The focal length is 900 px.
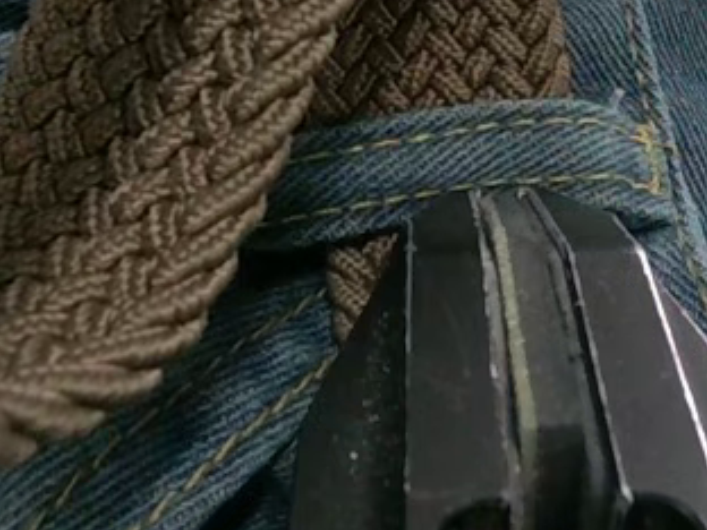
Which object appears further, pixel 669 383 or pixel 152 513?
pixel 152 513

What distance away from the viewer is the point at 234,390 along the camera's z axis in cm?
8.7

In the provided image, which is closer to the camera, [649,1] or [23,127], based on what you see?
[23,127]

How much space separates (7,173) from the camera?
0.073m

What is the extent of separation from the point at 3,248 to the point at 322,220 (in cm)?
3.0

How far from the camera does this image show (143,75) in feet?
0.236

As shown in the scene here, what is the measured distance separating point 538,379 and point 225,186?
2.8 cm

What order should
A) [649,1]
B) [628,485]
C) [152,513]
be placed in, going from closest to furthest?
[628,485] → [152,513] → [649,1]

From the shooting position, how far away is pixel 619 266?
0.236ft

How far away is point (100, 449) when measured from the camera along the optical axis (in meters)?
0.084

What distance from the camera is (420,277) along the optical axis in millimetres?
74

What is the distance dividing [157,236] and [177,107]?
1.0cm

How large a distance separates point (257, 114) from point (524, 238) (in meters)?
0.026

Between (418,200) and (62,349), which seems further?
(418,200)

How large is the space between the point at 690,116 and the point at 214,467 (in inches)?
2.69

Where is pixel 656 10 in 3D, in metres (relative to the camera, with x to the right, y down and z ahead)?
(0.038, -0.032, 0.107)

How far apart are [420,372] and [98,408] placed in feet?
0.075

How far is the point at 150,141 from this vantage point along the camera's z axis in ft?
0.231

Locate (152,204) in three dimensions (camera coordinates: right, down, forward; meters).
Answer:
(-0.015, -0.005, 0.070)

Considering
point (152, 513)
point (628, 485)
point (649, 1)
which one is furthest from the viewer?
point (649, 1)

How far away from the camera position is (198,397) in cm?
8.7

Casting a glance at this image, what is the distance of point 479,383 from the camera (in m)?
0.061

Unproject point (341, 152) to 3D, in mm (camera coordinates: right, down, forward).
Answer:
(-1, -11, 90)
